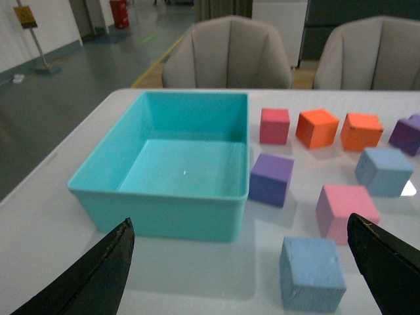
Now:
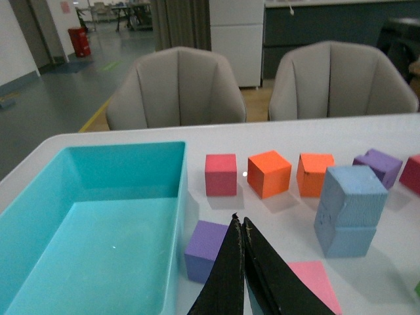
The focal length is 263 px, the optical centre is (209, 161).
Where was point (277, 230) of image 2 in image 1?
[322, 172]
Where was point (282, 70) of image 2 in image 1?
[330, 43]
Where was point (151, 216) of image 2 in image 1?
[213, 154]
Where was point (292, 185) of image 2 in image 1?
[336, 140]
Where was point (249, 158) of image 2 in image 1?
[300, 114]
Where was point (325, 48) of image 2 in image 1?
[378, 23]
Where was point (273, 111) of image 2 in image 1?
[318, 81]
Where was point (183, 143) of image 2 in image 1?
[245, 95]
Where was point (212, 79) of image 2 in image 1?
[262, 48]
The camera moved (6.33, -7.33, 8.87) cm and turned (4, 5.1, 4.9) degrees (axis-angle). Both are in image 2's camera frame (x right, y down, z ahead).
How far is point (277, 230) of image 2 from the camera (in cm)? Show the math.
Match in image 1: (322, 172)
Lens distortion: small
Corrected for the turn = (322, 172) rotated by (-4, -5.1, -4.9) degrees = (297, 181)
Disparity in y = 181 - 230 = -49 px
Pixels from centre = 181 - 161 = 20 px
Depth = (focal length * move down - pixels from centre * move ahead) / disparity = (263 * (-7.33) - 20 * 8.87) / (-49) = (-1927.79 - 177.4) / (-49) = -2105.19 / (-49) = 43.0 cm
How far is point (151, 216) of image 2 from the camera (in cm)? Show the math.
Match in image 1: (213, 154)
Lens distortion: small
Corrected for the turn = (213, 154) rotated by (-4, -5.1, -4.9) degrees = (190, 173)
Disparity in y = 173 - 216 = -43 px
Pixels from centre = 173 - 161 = 12 px
Depth = (focal length * move down - pixels from centre * move ahead) / disparity = (263 * (-7.33) - 12 * 8.87) / (-43) = (-1927.79 - 106.44) / (-43) = -2034.23 / (-43) = 47.3 cm
